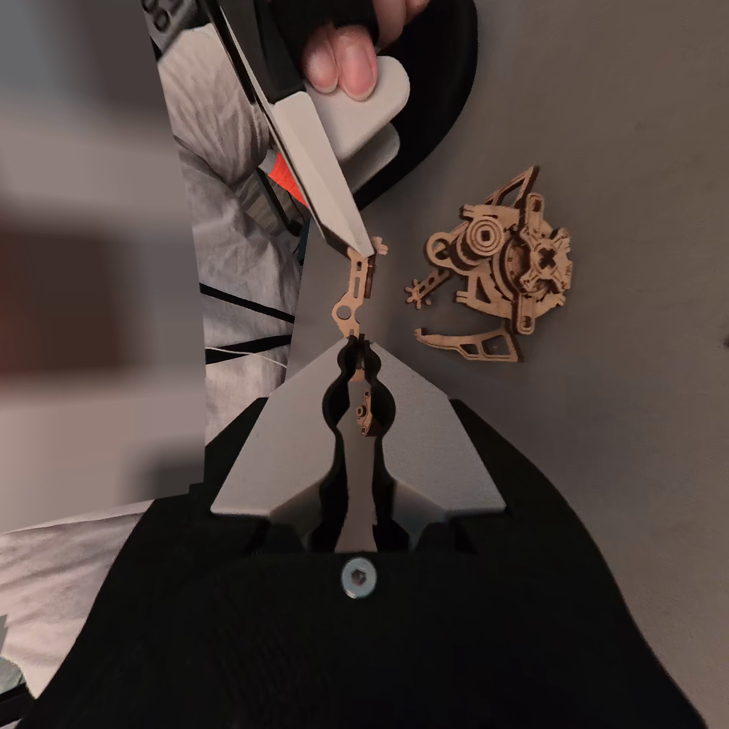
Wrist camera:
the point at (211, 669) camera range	41 mm.
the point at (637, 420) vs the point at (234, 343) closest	The point at (637, 420).
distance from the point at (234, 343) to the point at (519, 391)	264 mm.
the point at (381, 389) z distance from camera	101 mm.
